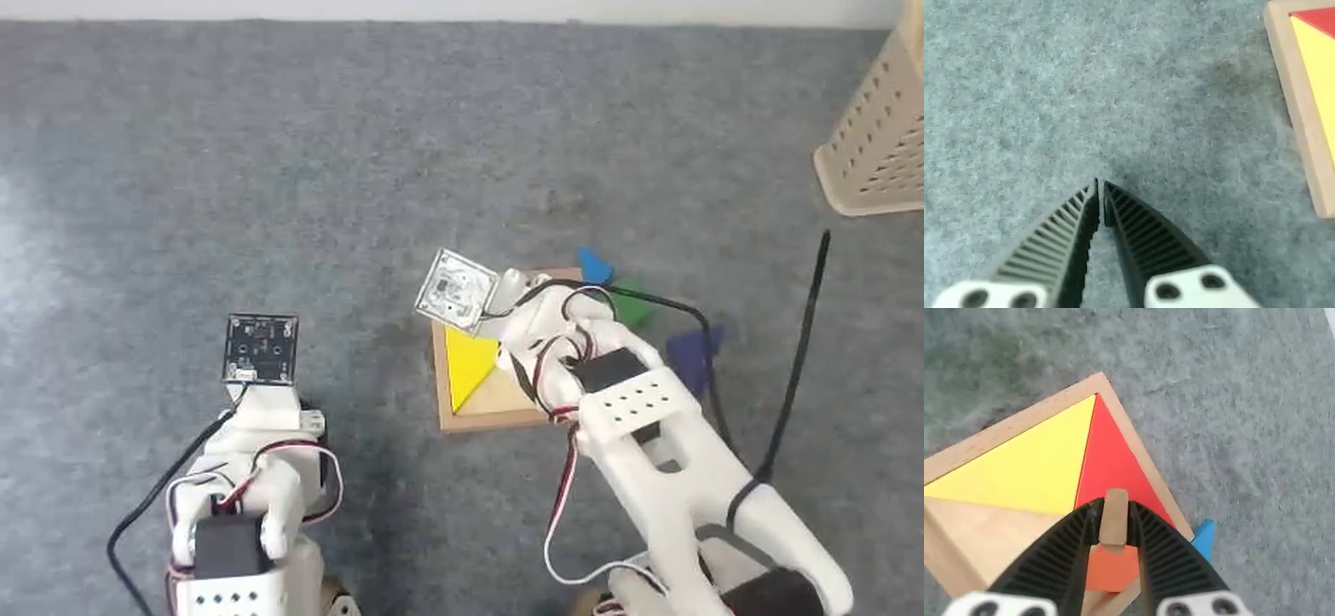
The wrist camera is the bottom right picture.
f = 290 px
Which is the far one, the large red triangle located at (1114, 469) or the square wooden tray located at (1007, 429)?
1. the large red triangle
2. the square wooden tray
1
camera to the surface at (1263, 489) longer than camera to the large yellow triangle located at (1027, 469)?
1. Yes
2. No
1
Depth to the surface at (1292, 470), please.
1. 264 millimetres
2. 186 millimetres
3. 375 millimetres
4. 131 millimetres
1
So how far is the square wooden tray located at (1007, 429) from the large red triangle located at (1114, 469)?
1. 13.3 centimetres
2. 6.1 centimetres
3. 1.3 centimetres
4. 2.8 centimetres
2
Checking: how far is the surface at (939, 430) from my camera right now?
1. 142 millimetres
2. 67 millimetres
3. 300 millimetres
1
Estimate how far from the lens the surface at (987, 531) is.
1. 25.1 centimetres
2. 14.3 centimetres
2
